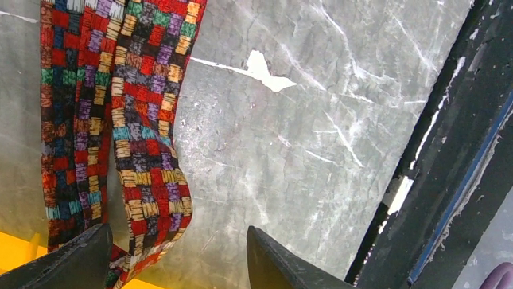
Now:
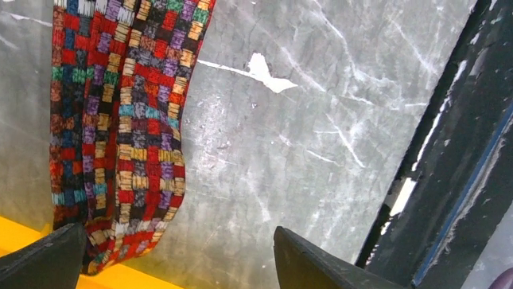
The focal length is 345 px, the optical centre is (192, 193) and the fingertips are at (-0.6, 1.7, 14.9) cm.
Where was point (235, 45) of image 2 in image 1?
[232, 42]
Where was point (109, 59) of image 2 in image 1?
[100, 58]
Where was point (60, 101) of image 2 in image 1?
[51, 107]
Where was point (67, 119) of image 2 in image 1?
[59, 126]
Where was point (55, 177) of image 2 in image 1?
[48, 189]
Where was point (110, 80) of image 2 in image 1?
[101, 81]
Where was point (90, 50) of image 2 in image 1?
[80, 49]
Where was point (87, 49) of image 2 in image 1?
[77, 48]
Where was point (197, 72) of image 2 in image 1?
[193, 71]
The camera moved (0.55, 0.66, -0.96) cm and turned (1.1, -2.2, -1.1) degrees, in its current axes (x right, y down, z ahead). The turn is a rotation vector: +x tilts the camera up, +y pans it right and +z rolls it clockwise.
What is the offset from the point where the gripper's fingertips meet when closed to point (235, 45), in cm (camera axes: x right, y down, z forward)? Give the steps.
Same point in image 1: (232, 42)
Lens distortion: small
Corrected for the turn = (232, 42) rotated by (-1.1, 2.2, 1.1) degrees = (248, 50)
Disparity in x = 248 − 235 = 13 px
Pixels from centre = 248 − 192 = 56 px
Depth = (focal length × move right − pixels from centre × move ahead) ÷ disparity = (345 × 0.55 − 56 × (-0.96)) ÷ 13 = (189.75 − (-53.76)) ÷ 13 = 243.51 ÷ 13 = 18.7 cm
Right of the camera = (x − centre x) × depth ÷ focal length = (235 − 192) × 18.7 ÷ 345 = 2.3 cm
Down from the camera = (y − centre y) × depth ÷ focal length = (45 − 193) × 18.7 ÷ 345 = -8.0 cm
Offset = (right, down, depth) − fingertips = (2.3, -8.0, 18.7) − (-0.6, 1.7, 14.9) = (2.9, -9.7, 3.8) cm
Between the fingers? no
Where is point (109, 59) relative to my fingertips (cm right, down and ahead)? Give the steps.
Same point in image 1: (100, 58)
Lens distortion: small
Corrected for the turn = (100, 58) rotated by (-1.1, 2.2, 1.1) degrees = (117, 65)
Disparity in x = 117 − 109 = 8 px, too small to triangulate
Depth by eye ≈ 16.3 cm
Right of the camera = (x − centre x) × depth ÷ focal length = (109 − 192) × 16.3 ÷ 345 = -3.9 cm
Down from the camera = (y − centre y) × depth ÷ focal length = (59 − 193) × 16.3 ÷ 345 = -6.3 cm
Offset = (right, down, depth) − fingertips = (-3.9, -6.3, 16.3) − (-0.6, 1.7, 14.9) = (-3.3, -8.0, 1.4) cm
Between the fingers? no
